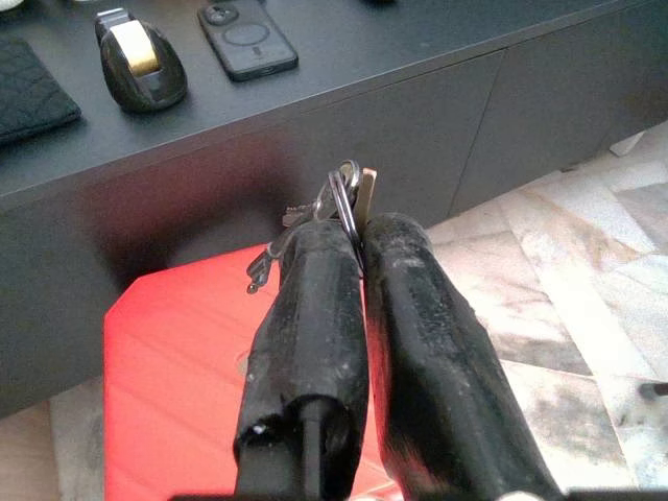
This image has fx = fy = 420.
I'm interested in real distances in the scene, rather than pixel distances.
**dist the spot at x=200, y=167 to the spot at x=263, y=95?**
97mm

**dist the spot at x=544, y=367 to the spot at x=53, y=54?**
919mm

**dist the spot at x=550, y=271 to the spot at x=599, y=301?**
110mm

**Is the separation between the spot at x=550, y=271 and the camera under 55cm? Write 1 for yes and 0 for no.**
0

